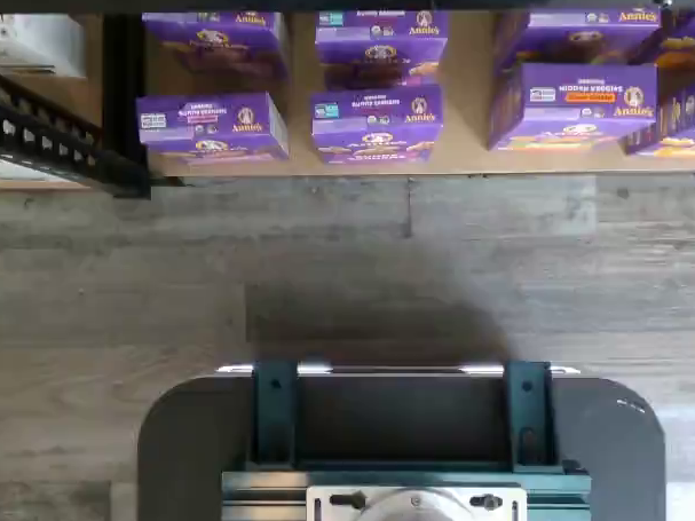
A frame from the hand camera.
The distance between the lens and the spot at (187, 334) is 1005mm.
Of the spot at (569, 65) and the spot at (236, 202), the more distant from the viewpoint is the spot at (236, 202).
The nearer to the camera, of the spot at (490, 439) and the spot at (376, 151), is the spot at (490, 439).
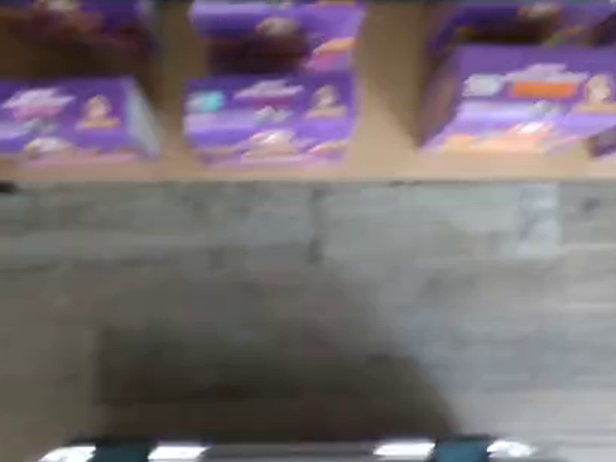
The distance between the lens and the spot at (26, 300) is 981mm.
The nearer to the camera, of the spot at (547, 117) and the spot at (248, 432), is the spot at (547, 117).
